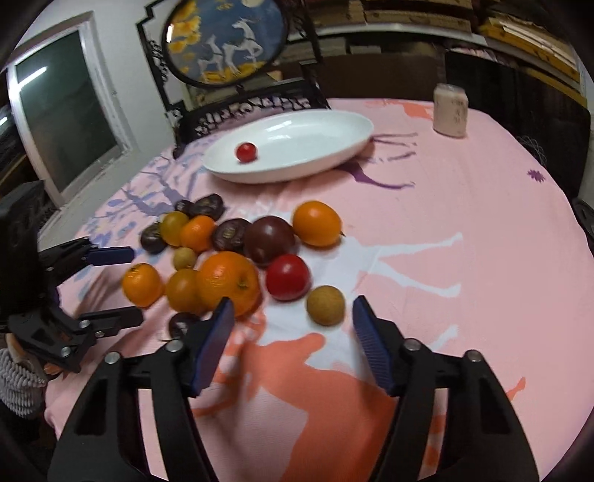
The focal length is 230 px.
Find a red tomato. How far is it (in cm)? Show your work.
Position in the image: (288, 276)
Edge pixels: (268, 292), (307, 265)
Size in the image = √((307 − 268)² + (292 − 265)²) = 47 px
Physical size ≈ 3.1 cm
Distance = focal length × physical size ÷ size in the image = 230 × 3.1 ÷ 47 = 15.2 cm
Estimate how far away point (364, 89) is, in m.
0.907
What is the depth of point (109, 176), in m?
0.968
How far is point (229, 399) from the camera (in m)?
0.110
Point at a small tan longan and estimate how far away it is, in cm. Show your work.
Position in the image: (326, 305)
Edge pixels: (306, 306), (345, 306)
Size in the image = 345 − 306 = 39 px
Physical size ≈ 2.4 cm
Distance = focal length × physical size ÷ size in the image = 230 × 2.4 ÷ 39 = 14.2 cm
